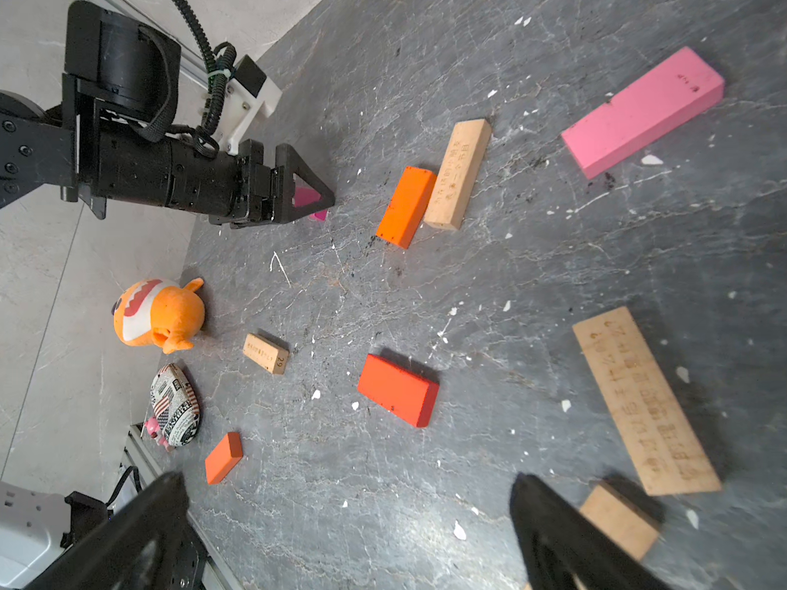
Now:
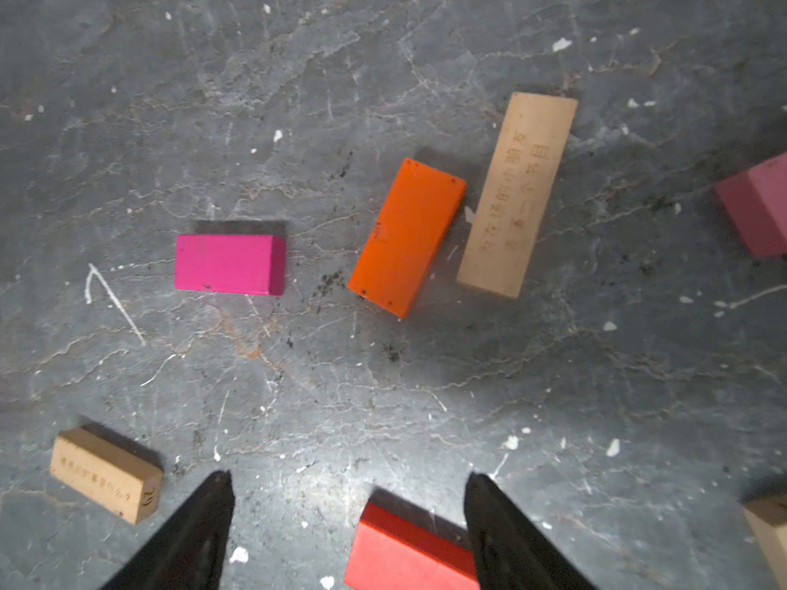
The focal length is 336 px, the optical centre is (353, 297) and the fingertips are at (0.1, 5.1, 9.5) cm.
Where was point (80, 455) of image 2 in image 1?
[255, 340]
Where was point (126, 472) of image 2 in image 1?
[273, 346]
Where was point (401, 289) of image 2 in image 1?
[398, 230]
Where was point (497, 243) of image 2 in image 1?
[442, 197]
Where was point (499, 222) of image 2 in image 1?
[444, 187]
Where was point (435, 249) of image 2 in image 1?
[417, 208]
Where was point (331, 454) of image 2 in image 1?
[364, 331]
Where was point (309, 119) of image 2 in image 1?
[373, 160]
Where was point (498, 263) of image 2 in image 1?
[442, 207]
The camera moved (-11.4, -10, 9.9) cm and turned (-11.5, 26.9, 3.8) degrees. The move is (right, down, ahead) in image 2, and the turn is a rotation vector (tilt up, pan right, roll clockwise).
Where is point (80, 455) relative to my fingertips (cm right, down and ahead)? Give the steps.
Same point in image 1: (255, 340)
Lens distortion: small
Corrected for the turn = (255, 340) rotated by (11.5, -26.9, -3.8) degrees = (42, 288)
Shift in y = 288 - 455 = -167 px
Pixels from centre = 288 - 297 = -9 px
Depth = (focal length × move down - pixels from centre × move ahead) / shift = (336 × (-10) - (-9) × 9.9) / (-167) = (-3360 - (-89.1)) / (-167) = -3270.9 / (-167) = 19.6 cm
Right of the camera ≈ -15.9 cm
Down from the camera ≈ 8.6 cm
From the fingertips = (right, down, depth) - fingertips = (-15.9, 8.6, 19.6) - (0.1, 5.1, 9.5) = (-16.0, 3.5, 10.1) cm
If I closed now, would that point be between the fingertips? no
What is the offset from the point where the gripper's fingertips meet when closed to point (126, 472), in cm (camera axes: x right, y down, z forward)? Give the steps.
Same point in image 1: (273, 346)
Lens distortion: small
Corrected for the turn = (273, 346) rotated by (11.5, -26.9, -3.8) degrees = (73, 294)
Shift in y = 294 - 472 = -178 px
Pixels from centre = 294 - 297 = -3 px
Depth = (focal length × move down - pixels from centre × move ahead) / shift = (336 × (-10) - (-3) × 9.9) / (-178) = (-3360 - (-29.7)) / (-178) = -3330.3 / (-178) = 18.7 cm
Right of the camera ≈ -12.6 cm
Down from the camera ≈ 9.1 cm
From the fingertips = (right, down, depth) - fingertips = (-12.6, 9.1, 18.7) - (0.1, 5.1, 9.5) = (-12.7, 4.0, 9.2) cm
If I closed now, would that point be between the fingertips? no
